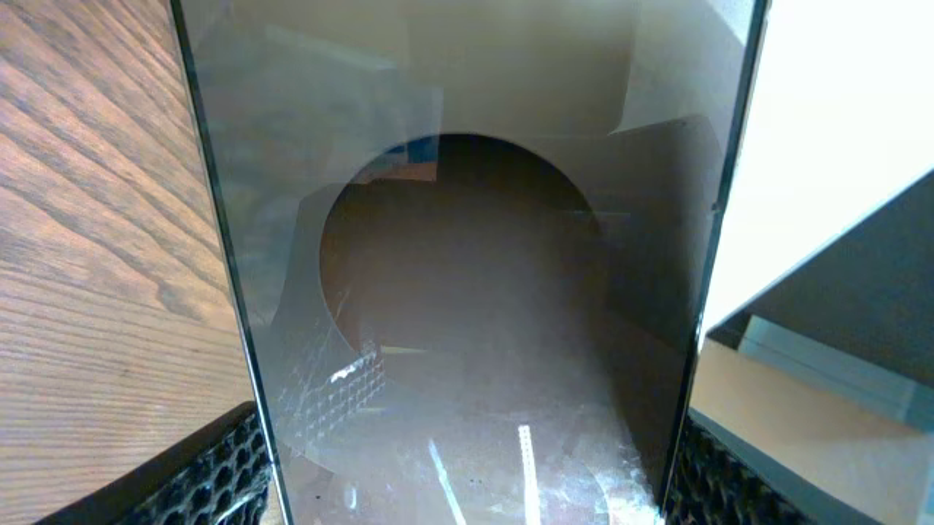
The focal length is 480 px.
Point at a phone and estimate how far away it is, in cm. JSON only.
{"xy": [469, 150], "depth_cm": 7.3}
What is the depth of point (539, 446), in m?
0.09
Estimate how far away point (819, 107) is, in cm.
36.3
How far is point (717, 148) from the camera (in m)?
0.07
